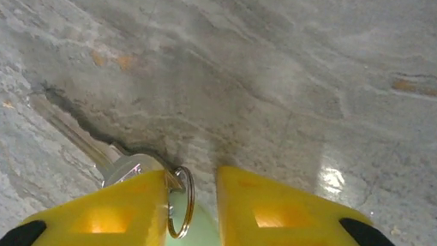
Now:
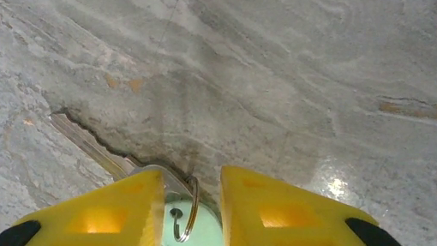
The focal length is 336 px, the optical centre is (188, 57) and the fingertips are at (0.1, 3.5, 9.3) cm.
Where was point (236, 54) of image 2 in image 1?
[235, 26]
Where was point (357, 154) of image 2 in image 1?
[367, 138]
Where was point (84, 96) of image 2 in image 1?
[68, 75]
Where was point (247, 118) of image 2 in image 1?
[246, 99]
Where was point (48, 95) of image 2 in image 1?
[29, 75]
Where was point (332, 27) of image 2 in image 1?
out of view
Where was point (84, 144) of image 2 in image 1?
[66, 129]
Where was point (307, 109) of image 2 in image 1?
[312, 88]
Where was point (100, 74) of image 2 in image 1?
[86, 50]
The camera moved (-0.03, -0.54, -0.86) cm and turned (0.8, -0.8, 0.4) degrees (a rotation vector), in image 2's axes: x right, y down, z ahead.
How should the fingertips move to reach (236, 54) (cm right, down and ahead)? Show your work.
In image 1: (235, 26)
Lens distortion: small
Corrected for the turn = (235, 26) rotated by (-0.8, 0.8, -0.4) degrees = (240, 30)
Parallax in y = 30 - 54 = -24 px
Pixels from centre = 30 - 57 = -27 px
Depth = (focal length * move down - pixels from centre * move ahead) / parallax = (336 * (-0.54) - (-27) * (-0.86)) / (-24) = (-181.44 - 23.22) / (-24) = -204.66 / (-24) = 8.5 cm
Right of the camera = (x - centre x) * depth / focal length = (236 - 188) * 8.5 / 336 = 1.2 cm
Down from the camera = (y - centre y) * depth / focal length = (54 - 57) * 8.5 / 336 = -0.1 cm
Offset = (right, down, depth) - fingertips = (1.2, -0.1, 8.5) - (0.1, 3.5, 9.3) = (1.1, -3.6, -0.8) cm
Between the fingers? no
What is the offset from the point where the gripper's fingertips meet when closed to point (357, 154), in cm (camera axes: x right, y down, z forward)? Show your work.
In image 1: (367, 138)
Lens distortion: small
Corrected for the turn = (367, 138) rotated by (-0.8, 0.8, -0.4) degrees = (374, 142)
Parallax in x = 374 - 357 = 17 px
Pixels from centre = 374 - 188 = 186 px
Depth = (focal length * move right - pixels from centre * move ahead) / parallax = (336 * (-0.03) - 186 * (-0.86)) / 17 = (-10.08 - (-159.96)) / 17 = 149.88 / 17 = 8.8 cm
Right of the camera = (x - centre x) * depth / focal length = (357 - 188) * 8.8 / 336 = 4.4 cm
Down from the camera = (y - centre y) * depth / focal length = (154 - 57) * 8.8 / 336 = 2.5 cm
Offset = (right, down, depth) - fingertips = (4.4, 2.5, 8.8) - (0.1, 3.5, 9.3) = (4.3, -1.0, -0.5) cm
Between the fingers? maybe
